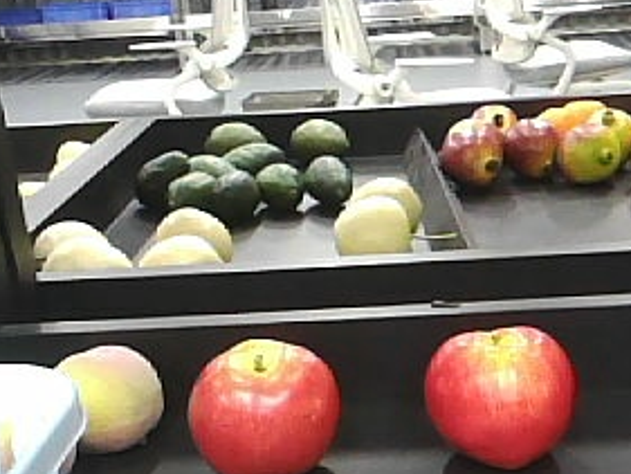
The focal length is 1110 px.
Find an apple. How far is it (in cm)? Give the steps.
Pixel: (263, 412)
Opposite edges: (187, 412), (340, 412)
Size in the image = 340 - 187 = 153 px
True size ≈ 9.7 cm
Distance = focal length × true size / size in the image = 1110 × 9.7 / 153 = 70.4 cm
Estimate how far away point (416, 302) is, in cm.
91.5
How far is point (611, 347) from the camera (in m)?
0.81
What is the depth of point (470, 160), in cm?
133.0
